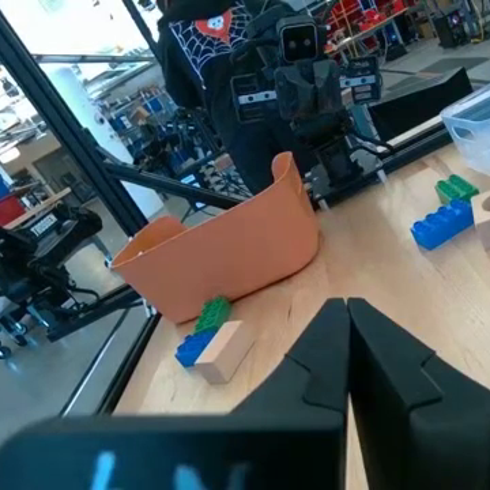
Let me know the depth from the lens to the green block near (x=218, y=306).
54.8 centimetres

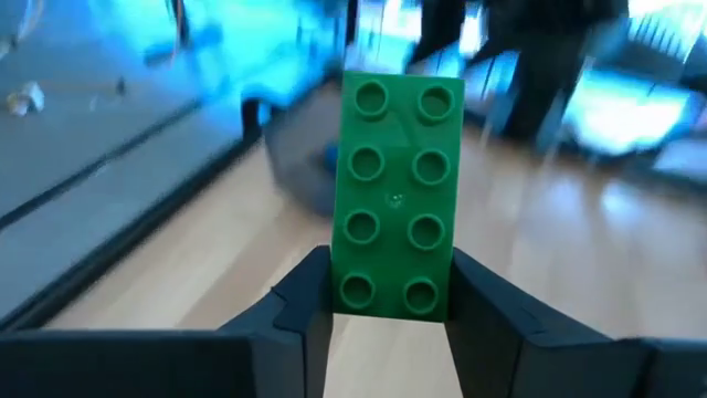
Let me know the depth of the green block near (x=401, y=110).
9.2 centimetres

